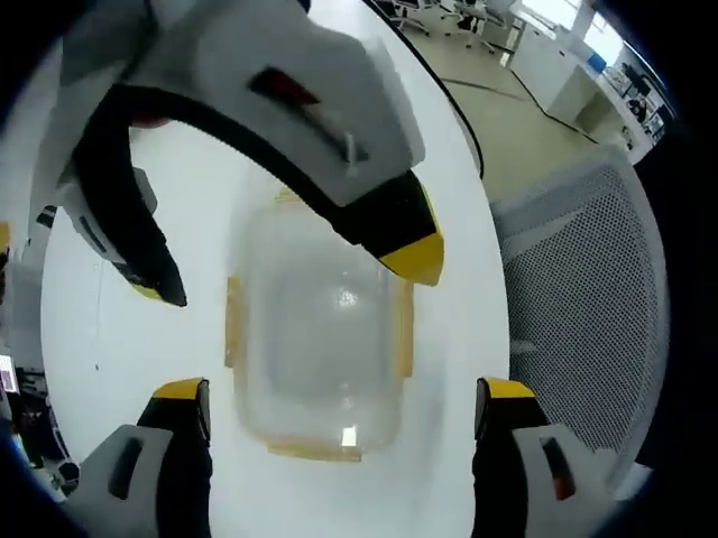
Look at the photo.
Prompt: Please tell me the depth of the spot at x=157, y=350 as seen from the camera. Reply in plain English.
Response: The estimated depth of the spot at x=157, y=350 from the camera is 202mm.

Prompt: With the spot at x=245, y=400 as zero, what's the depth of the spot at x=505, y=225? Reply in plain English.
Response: The front-to-back separation from the spot at x=245, y=400 back to the spot at x=505, y=225 is 34mm.

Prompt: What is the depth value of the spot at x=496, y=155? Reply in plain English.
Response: From the look of it, the spot at x=496, y=155 is 1146mm from the camera.

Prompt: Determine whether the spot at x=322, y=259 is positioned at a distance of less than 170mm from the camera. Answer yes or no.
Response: no

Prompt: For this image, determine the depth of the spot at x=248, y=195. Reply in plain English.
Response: From the lens, the spot at x=248, y=195 is about 236mm away.

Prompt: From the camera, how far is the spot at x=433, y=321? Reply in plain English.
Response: Measured from the camera, the spot at x=433, y=321 is 206mm away.

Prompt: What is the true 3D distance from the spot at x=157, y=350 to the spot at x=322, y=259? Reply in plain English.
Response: Taking depth into account, the spot at x=157, y=350 and the spot at x=322, y=259 are 234mm apart.

